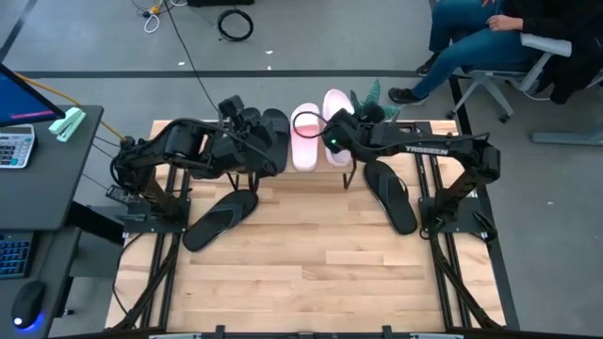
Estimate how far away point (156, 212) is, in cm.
88.4
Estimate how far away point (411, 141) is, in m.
0.69
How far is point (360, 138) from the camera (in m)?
0.74
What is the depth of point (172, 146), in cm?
48.4
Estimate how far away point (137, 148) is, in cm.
57.1
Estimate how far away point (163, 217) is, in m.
0.91
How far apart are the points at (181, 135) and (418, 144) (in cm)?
50.3
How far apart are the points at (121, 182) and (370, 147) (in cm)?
56.3
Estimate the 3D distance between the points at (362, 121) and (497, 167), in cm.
34.6
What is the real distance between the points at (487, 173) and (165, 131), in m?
0.67
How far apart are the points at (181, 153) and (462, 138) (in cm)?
57.9
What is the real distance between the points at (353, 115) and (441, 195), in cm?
36.1
